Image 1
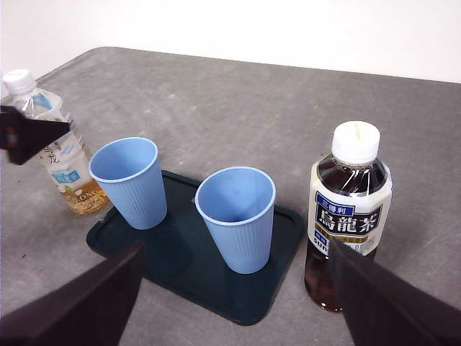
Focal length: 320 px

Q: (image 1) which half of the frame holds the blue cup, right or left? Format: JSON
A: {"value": "left"}
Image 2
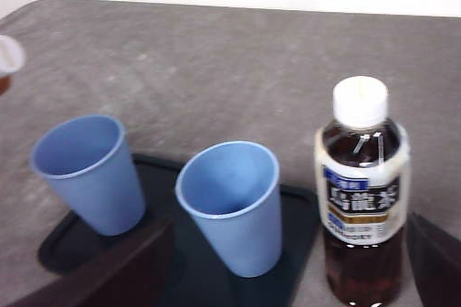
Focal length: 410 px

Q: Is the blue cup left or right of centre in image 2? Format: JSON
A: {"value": "left"}
